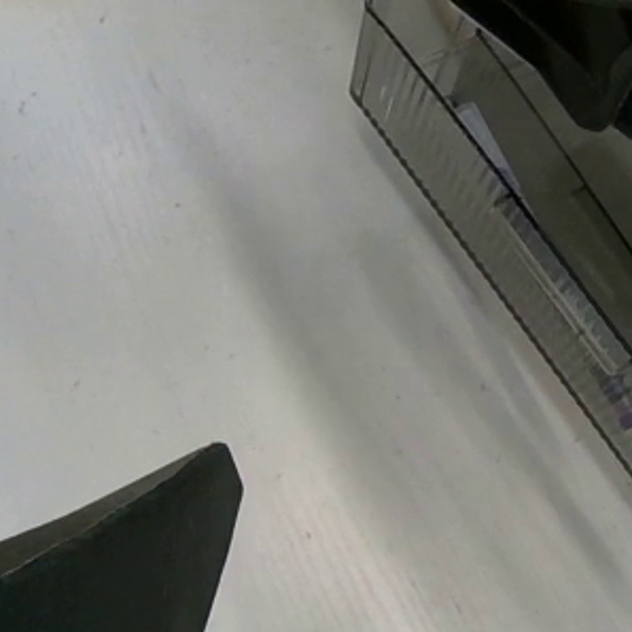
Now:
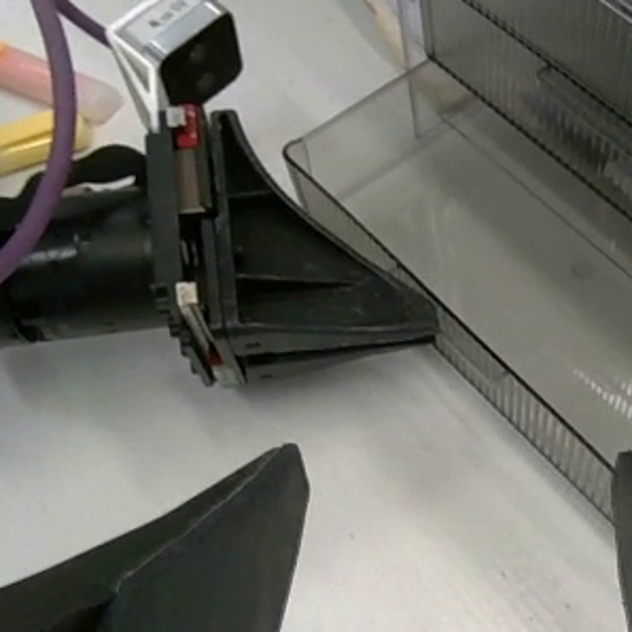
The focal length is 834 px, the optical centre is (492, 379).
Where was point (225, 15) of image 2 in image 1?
moved
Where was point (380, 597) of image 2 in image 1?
[329, 610]
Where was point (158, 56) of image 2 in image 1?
moved
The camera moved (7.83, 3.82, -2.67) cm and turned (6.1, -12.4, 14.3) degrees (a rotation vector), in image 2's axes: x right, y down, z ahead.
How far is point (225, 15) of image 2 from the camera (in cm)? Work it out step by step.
In image 1: it moved, so can't triangulate
Depth ≈ 34.0 cm
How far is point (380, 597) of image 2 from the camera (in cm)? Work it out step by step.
In image 1: (329, 610)
Lens distortion: small
Corrected for the turn = (329, 610) rotated by (-6.1, 12.4, -14.3) degrees = (582, 717)
Shift in x = 582 − 380 = 202 px
Pixels from centre = 582 − 492 = 90 px
Depth = (focal length × move right − pixels from centre × move ahead) ÷ shift = (834 × 7.83 − 90 × (-2.67)) ÷ 202 = (6530.22 − (-240.3)) ÷ 202 = 6770.52 ÷ 202 = 33.5 cm
